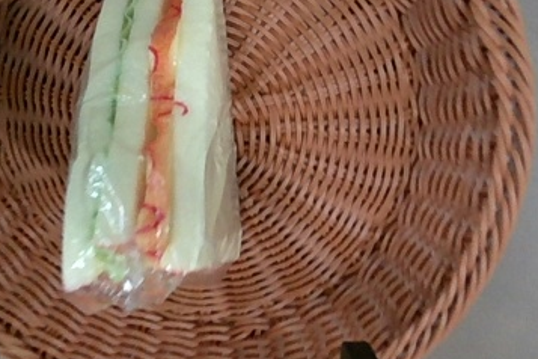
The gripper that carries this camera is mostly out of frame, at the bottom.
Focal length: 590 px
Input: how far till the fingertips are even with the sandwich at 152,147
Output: 4.8 centimetres.
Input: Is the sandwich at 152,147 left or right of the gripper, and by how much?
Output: 1.9 centimetres to the left.
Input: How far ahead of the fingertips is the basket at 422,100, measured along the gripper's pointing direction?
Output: 12.5 centimetres.
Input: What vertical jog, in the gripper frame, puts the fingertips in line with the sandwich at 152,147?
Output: 5.2 centimetres up.
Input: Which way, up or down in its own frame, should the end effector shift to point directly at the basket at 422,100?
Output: Up.
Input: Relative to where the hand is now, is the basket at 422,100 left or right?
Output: Right.
